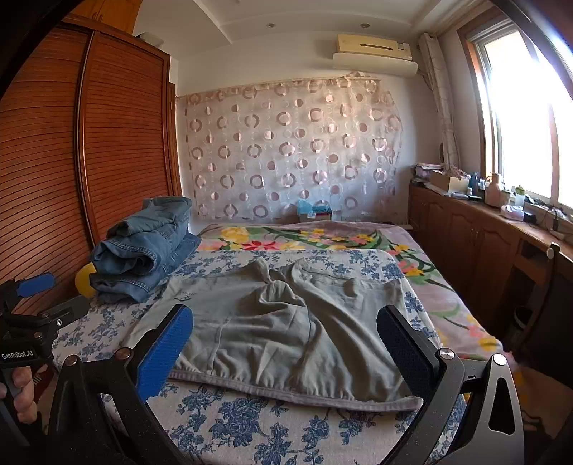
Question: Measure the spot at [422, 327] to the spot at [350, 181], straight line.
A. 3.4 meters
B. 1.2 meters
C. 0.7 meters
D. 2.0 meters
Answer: D

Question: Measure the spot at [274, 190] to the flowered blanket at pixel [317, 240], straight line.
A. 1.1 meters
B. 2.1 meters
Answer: A

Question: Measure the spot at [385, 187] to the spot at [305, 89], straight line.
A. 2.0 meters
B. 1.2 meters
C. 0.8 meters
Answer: B

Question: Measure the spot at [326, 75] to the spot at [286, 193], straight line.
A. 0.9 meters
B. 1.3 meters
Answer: B

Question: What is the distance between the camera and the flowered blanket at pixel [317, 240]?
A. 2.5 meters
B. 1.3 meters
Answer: B

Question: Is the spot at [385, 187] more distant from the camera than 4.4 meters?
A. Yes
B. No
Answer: B

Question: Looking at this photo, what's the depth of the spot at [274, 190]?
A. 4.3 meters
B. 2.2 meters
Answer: B

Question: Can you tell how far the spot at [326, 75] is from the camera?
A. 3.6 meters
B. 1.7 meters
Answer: B

